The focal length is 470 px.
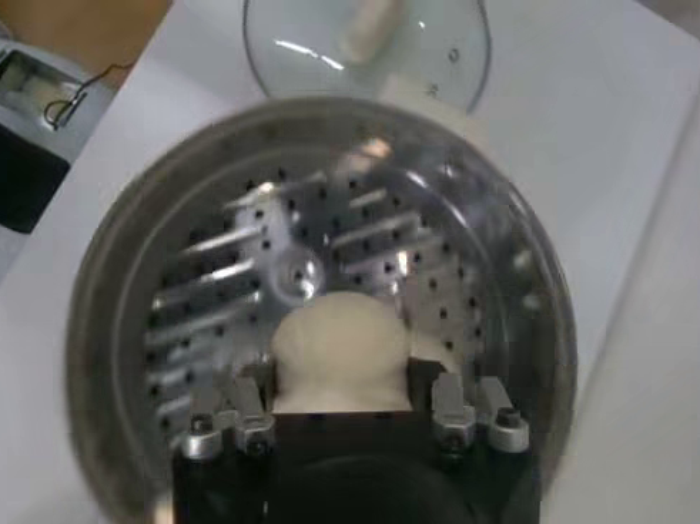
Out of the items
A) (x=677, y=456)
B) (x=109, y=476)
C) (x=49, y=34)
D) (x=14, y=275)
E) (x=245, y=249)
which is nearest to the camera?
(x=109, y=476)

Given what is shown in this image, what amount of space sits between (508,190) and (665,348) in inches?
15.63

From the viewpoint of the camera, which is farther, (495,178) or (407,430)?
(495,178)

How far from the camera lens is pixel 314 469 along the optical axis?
138 mm

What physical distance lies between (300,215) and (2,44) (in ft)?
3.361

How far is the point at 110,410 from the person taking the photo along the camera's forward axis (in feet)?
0.916

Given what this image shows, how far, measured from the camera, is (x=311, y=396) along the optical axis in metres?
0.221

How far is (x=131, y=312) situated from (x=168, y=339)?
0.031m

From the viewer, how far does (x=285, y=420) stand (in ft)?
0.545

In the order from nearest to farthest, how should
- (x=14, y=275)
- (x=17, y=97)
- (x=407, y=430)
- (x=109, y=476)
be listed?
(x=407, y=430), (x=109, y=476), (x=14, y=275), (x=17, y=97)

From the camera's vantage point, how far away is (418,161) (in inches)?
13.19

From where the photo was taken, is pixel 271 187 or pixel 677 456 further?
pixel 677 456

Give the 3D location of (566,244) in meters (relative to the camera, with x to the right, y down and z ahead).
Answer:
(0.250, -0.020, 0.553)

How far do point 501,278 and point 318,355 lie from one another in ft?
0.574

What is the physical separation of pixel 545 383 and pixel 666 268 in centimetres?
36.8

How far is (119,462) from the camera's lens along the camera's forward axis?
0.870 feet

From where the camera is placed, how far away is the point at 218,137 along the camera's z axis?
282 mm

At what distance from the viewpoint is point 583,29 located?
0.602m

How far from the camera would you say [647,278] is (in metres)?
0.565

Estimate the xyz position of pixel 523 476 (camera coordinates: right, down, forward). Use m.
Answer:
(0.052, 0.064, 0.141)

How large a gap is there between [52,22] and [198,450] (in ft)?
4.653

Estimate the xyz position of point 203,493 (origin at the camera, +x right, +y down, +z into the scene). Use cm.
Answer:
(-4.2, 6.7, 13.2)

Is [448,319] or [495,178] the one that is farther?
[448,319]
